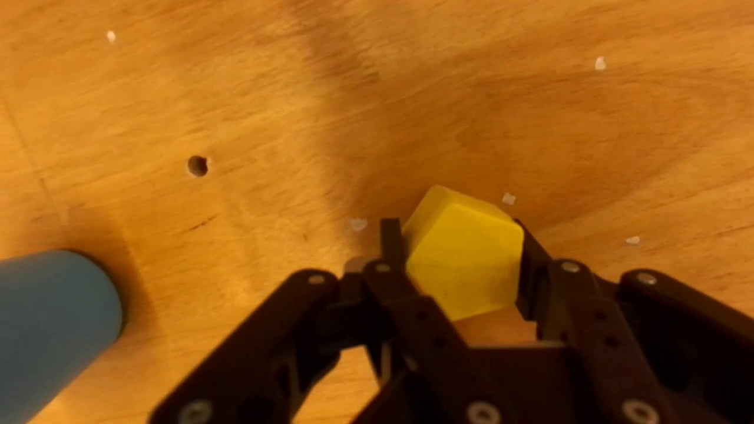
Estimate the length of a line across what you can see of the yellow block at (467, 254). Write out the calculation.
True span ≈ 3.7 cm
Endpoints: (407, 248), (520, 261)
Span in pixels = √((520 − 407)² + (261 − 248)²) = 114 px
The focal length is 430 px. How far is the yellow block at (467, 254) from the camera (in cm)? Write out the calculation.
Distance = focal length × true span ÷ span in pixels = 430 × 3.7 ÷ 114 = 14.0 cm
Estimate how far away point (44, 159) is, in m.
0.196
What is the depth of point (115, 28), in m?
0.178
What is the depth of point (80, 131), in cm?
19.1
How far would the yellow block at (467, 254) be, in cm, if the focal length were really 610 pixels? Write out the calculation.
Distance = focal length × true span ÷ span in pixels = 610 × 3.7 ÷ 114 = 19.8 cm
